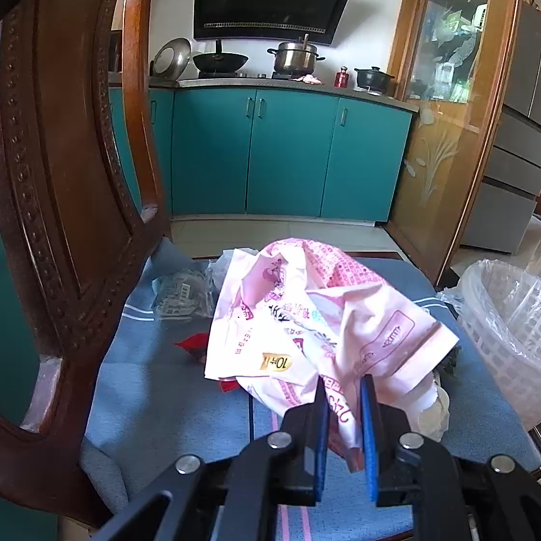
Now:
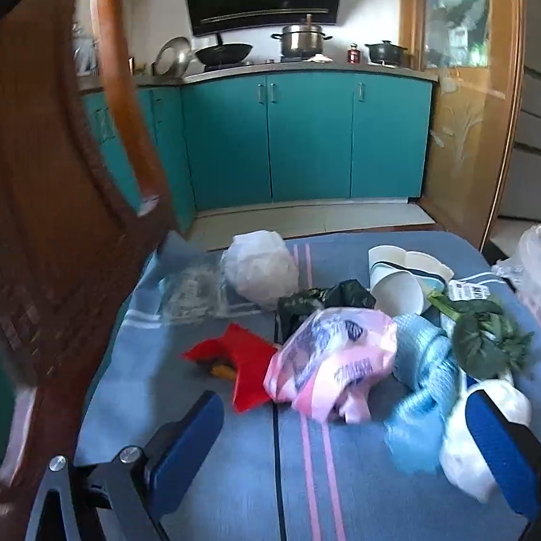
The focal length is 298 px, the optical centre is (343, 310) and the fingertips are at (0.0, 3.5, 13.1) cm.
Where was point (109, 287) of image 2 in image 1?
[118, 282]
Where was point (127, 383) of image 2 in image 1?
[123, 366]
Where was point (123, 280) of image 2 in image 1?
[128, 277]
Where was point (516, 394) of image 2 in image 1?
[441, 395]
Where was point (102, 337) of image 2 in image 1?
[112, 323]
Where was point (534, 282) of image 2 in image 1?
[470, 308]
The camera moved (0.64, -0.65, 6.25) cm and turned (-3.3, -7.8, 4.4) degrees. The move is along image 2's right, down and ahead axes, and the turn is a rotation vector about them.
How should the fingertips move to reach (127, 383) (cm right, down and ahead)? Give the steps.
In image 1: (123, 366)
Lens distortion: noticeable, but triangulation still works here
Without the rotation = (123, 366) rotated by (3.3, 7.8, -4.4) degrees = (186, 358)
Disparity in x = 186 - 127 = 59 px
Pixels from centre = 186 - 343 = -157 px
Depth = (focal length * move right - pixels from centre * move ahead) / disparity = (298 * 0.64 - (-157) * 6.25) / 59 = (190.72 - (-981.25)) / 59 = 1171.97 / 59 = 19.9 cm
Right of the camera: about -18.3 cm
Down from the camera: about 6.2 cm
Offset = (right, down, depth) - fingertips = (-18.3, 6.2, 19.9) - (0.0, 3.5, 13.1) = (-18.3, 2.7, 6.8) cm
Would the fingertips close on that exact spot? no
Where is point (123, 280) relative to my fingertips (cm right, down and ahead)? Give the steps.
In image 1: (128, 277)
Lens distortion: noticeable, but triangulation still works here
Without the rotation = (128, 277) rotated by (3.3, 7.8, -4.4) degrees = (181, 277)
Disparity in x = 181 - 123 = 58 px
Pixels from centre = 181 - 343 = -162 px
Depth = (focal length * move right - pixels from centre * move ahead) / disparity = (298 * 0.64 - (-162) * 6.25) / 58 = (190.72 - (-1012.5)) / 58 = 1203.22 / 58 = 20.7 cm
Right of the camera: about -19.2 cm
Down from the camera: about -2.6 cm
Offset = (right, down, depth) - fingertips = (-19.2, -2.6, 20.7) - (0.0, 3.5, 13.1) = (-19.2, -6.1, 7.6) cm
Would the fingertips close on that exact spot? no
